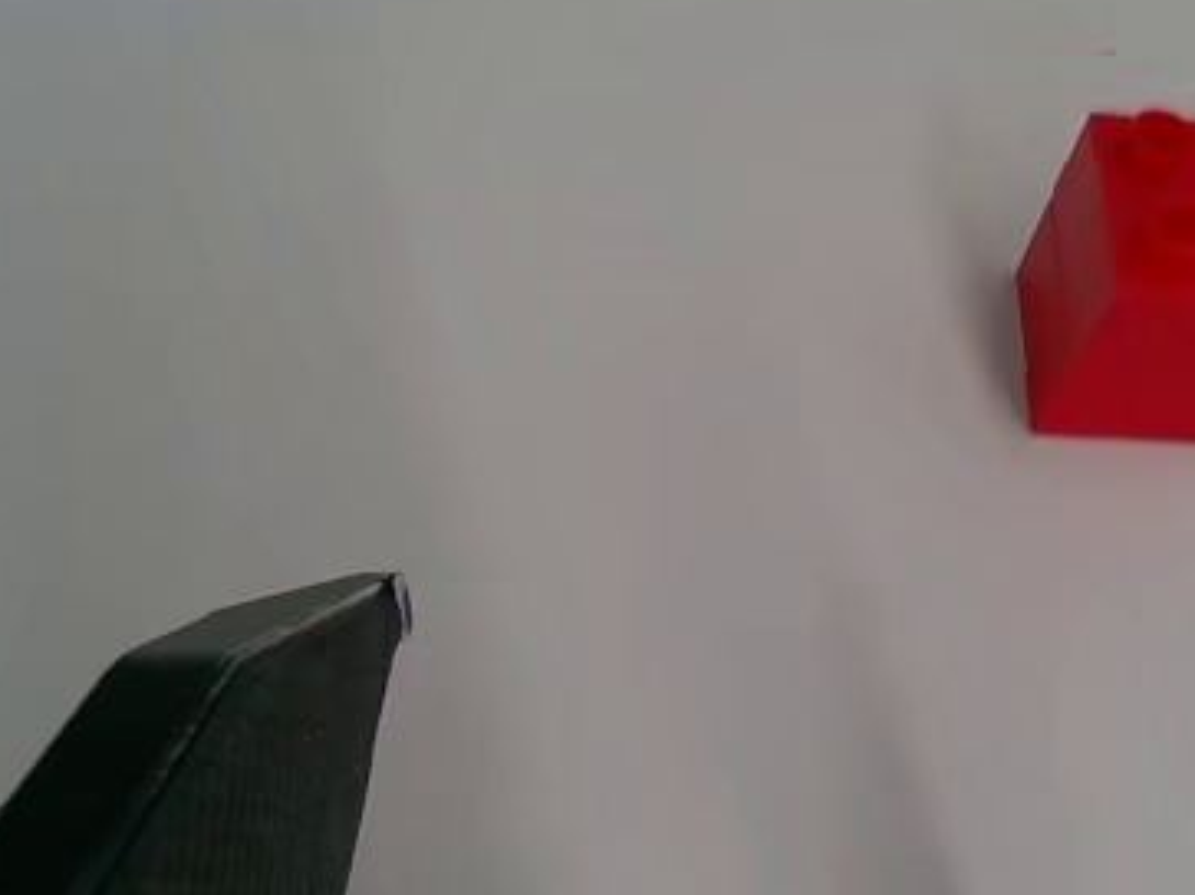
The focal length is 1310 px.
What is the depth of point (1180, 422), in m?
0.189
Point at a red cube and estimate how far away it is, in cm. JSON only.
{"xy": [1180, 274], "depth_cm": 16.6}
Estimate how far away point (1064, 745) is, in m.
0.166
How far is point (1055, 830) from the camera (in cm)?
15.9
